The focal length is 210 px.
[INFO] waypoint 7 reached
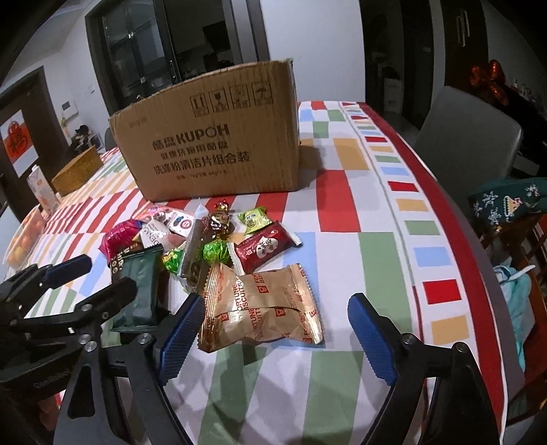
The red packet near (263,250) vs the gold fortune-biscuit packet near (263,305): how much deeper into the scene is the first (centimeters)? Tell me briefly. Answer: by 5.7 cm
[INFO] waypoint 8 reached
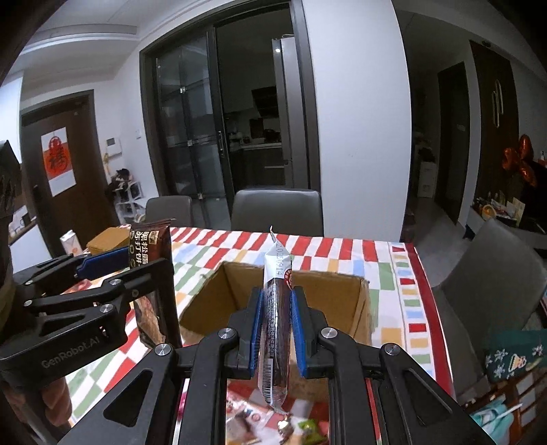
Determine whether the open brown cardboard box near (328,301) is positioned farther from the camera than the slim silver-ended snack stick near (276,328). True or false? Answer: True.
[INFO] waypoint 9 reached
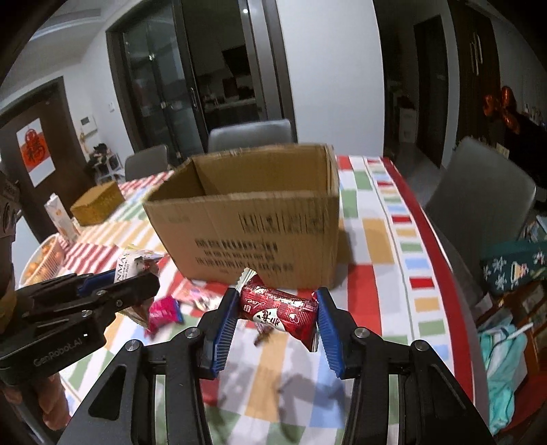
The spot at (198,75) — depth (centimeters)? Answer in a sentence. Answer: The camera is 276.1 cm from the spot at (198,75).
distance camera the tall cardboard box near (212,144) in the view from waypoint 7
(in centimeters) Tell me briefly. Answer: Maybe 20.5 cm.
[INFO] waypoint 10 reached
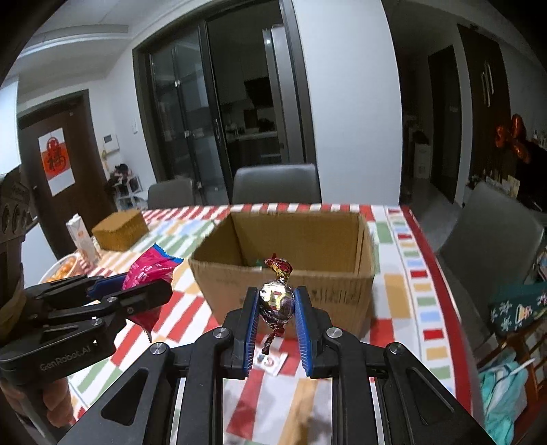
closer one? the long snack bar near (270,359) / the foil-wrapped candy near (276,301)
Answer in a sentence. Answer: The foil-wrapped candy is closer to the camera.
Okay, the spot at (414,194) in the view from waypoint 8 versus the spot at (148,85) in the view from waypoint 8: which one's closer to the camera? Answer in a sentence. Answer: That would be the spot at (148,85) in the view from waypoint 8.
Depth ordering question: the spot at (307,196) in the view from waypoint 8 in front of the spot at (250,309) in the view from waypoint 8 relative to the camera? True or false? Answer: False.
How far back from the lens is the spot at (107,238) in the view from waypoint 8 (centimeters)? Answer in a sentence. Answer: It's 63.7 cm away.
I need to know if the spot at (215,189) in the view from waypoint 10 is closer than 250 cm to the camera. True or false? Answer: True.
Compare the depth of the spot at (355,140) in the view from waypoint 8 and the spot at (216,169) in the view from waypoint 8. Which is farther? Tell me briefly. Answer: Farther: the spot at (216,169) in the view from waypoint 8
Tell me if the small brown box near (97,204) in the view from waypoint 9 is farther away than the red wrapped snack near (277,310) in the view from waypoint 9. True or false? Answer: True.
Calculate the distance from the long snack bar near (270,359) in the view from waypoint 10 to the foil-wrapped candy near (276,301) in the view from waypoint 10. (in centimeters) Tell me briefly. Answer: About 21.7 cm, straight-line.
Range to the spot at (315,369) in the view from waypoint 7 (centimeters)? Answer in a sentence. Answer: I'd say 12.1 cm.
